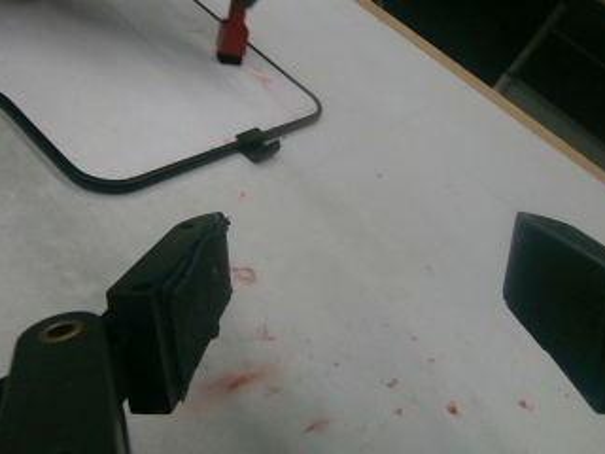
**Question:** how far away is the point at (152, 260) from the camera in this shot
Answer in centimetres. Leave out the unit.
**Answer:** 7.7

**Question:** Can you tell how much farther the camera is from the point at (345, 29) than from the point at (386, 297) in centimetres? Leave out the unit.
**Answer:** 19.4

**Question:** How far into the scene is the point at (341, 299), counting from the camera in centimetres? Leave out the unit.
**Answer:** 18.3

**Question:** Which has the lower depth value, the point at (17, 173) or the point at (534, 290)?
**Answer:** point at (534, 290)

**Question:** Given 100 cm, is the point at (432, 52) nearer the camera than that?
**Answer:** Yes.

